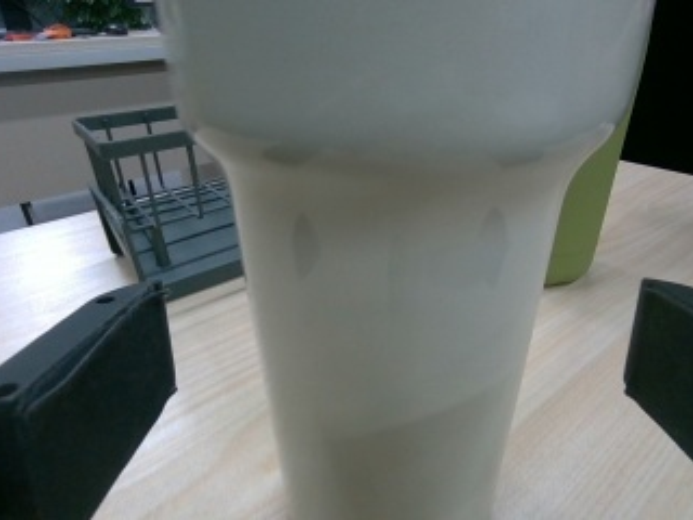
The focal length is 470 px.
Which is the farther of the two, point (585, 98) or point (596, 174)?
point (596, 174)

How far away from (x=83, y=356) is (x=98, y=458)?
0.62 inches

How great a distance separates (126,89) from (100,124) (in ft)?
4.189

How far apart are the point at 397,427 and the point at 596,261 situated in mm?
286

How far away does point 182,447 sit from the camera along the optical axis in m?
0.203

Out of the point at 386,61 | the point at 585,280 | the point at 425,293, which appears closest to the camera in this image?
the point at 386,61

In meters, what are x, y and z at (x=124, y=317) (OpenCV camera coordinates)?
(-0.036, 0.009, 0.078)

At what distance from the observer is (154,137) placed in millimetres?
266

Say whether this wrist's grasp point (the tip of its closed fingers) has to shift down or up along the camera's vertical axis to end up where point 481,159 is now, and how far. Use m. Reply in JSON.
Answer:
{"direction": "up", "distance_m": 0.023}

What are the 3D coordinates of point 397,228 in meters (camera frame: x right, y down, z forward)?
(0.009, -0.005, 0.082)

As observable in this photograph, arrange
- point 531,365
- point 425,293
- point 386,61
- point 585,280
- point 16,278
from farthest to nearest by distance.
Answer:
point 16,278 > point 585,280 > point 531,365 > point 425,293 > point 386,61

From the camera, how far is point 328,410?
0.109 meters

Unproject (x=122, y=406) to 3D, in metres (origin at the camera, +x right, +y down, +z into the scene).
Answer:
(-0.036, 0.024, 0.076)

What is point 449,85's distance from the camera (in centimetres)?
6.7

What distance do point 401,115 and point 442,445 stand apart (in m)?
0.080

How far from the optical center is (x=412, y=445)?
111 millimetres

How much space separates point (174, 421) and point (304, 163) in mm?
180

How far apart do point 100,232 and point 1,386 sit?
15.46 inches

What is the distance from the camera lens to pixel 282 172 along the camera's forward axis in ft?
0.262

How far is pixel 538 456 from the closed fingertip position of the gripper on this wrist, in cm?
12.4

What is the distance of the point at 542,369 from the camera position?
0.771 feet

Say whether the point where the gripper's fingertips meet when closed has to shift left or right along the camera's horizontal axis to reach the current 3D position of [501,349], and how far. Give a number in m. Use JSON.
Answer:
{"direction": "right", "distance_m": 0.022}

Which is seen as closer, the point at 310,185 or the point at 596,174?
the point at 310,185

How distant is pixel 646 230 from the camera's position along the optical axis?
1.241ft

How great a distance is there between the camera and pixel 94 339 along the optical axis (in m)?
0.071

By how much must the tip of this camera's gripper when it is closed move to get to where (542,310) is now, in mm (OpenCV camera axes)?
(106, 23, 168)
